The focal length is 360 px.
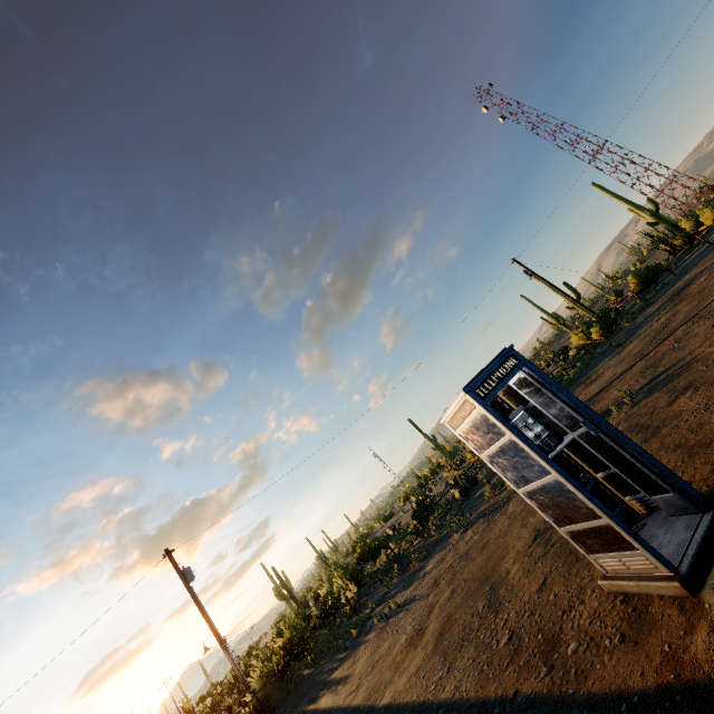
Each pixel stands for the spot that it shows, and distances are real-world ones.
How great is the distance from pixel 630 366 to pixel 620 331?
11.9 meters

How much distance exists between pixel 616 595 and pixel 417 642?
545 cm

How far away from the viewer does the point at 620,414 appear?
29.2 feet

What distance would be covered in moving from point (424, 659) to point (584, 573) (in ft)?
12.5

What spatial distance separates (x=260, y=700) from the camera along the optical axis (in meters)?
15.0

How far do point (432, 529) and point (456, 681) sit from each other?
1155 centimetres

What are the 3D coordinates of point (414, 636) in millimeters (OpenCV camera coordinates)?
(1318, 6409, 8188)

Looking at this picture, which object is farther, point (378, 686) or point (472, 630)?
point (378, 686)

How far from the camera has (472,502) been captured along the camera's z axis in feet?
52.7

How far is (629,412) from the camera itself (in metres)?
8.53

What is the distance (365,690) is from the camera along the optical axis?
797 centimetres

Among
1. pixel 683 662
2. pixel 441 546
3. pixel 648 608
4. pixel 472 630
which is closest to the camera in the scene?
pixel 683 662

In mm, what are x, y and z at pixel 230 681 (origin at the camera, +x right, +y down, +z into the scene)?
(-12669, 32426, 35719)

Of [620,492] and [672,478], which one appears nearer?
[672,478]

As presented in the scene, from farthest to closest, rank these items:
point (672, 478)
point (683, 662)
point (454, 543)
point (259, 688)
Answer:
point (259, 688) > point (454, 543) > point (672, 478) > point (683, 662)

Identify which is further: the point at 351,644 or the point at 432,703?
the point at 351,644

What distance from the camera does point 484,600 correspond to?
6.71 meters

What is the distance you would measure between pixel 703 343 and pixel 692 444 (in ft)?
14.8

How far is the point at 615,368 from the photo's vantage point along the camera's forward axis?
1408 centimetres

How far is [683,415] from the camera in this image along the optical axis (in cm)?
623

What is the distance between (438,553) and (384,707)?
285 inches

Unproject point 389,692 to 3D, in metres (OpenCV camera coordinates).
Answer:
(0.63, 6.43, 6.84)

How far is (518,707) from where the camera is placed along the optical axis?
385 centimetres
